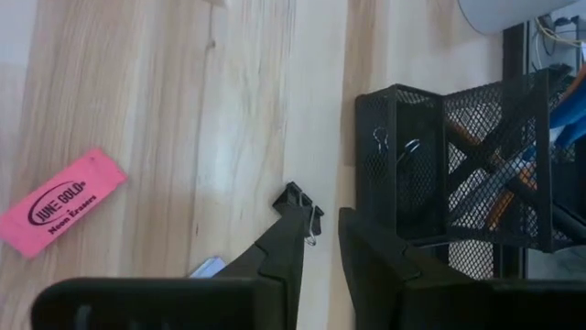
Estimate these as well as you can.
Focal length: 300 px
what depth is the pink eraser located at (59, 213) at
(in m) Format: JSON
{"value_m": 0.130}

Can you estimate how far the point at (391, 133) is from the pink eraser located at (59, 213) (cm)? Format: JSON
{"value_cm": 18.0}

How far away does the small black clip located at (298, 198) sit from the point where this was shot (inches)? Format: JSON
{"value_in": 7.3}

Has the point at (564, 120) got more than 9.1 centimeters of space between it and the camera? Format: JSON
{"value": true}

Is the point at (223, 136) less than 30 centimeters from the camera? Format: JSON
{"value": true}

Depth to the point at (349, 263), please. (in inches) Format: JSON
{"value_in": 3.6}

